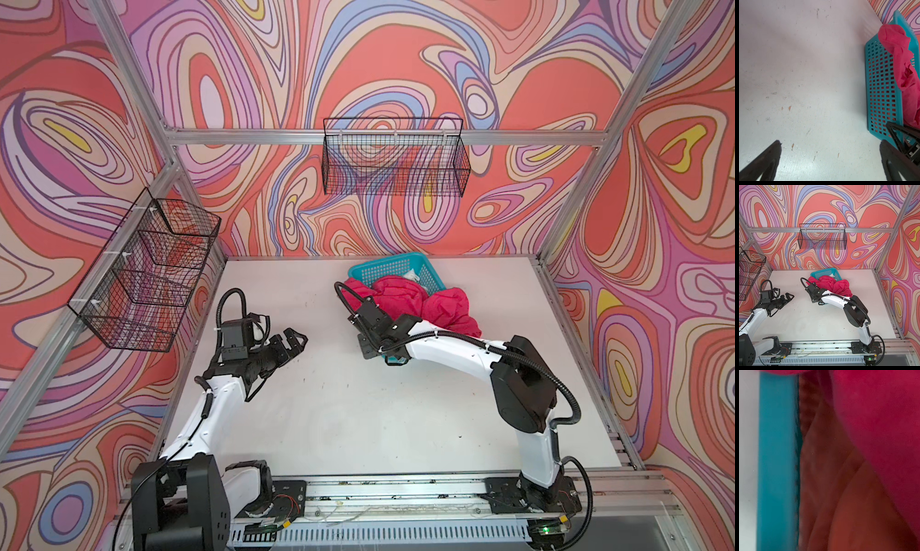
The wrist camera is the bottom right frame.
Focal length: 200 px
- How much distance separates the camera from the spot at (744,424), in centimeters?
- 16.7 centimeters
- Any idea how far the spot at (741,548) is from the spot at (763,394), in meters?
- 0.145 meters
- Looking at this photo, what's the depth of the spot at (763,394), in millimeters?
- 58 millimeters
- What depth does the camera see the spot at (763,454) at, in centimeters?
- 6.1 centimeters
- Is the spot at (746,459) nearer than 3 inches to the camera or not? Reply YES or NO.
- NO
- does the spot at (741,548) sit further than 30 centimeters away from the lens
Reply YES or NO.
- NO
